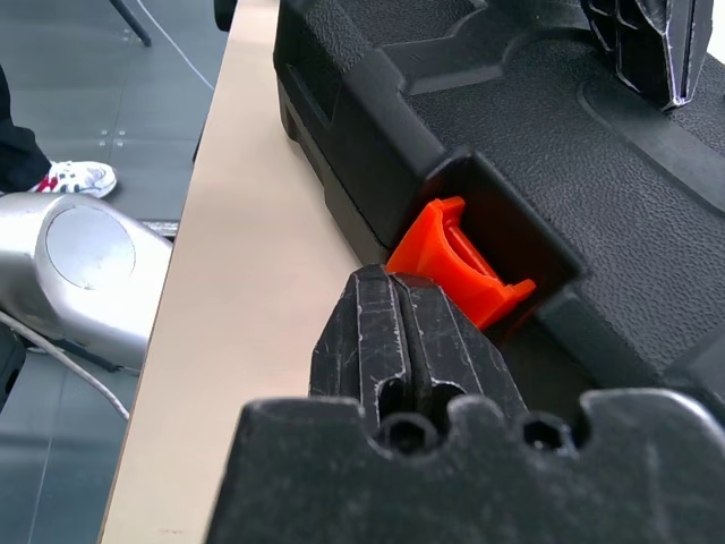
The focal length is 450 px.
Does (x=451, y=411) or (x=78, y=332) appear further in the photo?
(x=78, y=332)

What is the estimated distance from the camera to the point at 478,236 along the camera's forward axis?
10.7 cm

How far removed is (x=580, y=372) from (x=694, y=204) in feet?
0.175

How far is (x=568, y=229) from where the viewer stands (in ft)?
0.316

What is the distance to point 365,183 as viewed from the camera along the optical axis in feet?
0.421

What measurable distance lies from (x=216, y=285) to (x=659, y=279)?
119 mm

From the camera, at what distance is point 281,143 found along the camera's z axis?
0.184 meters

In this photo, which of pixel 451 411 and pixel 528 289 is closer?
pixel 451 411

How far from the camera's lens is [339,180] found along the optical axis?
144 mm

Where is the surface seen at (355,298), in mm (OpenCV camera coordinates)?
(0, 5, 82)

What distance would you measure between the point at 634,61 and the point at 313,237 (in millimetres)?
113

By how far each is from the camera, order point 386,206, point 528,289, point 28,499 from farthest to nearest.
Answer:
point 28,499 → point 386,206 → point 528,289

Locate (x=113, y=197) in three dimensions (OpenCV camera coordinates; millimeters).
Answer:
(-563, -166, 1040)

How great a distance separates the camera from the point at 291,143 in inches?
7.29

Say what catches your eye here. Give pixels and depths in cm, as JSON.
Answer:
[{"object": "orange latch", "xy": [466, 265], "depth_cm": 9.6}]

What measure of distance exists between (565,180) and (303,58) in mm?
85

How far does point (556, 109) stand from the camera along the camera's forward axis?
0.120 m

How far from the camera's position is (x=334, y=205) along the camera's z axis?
6.11 inches
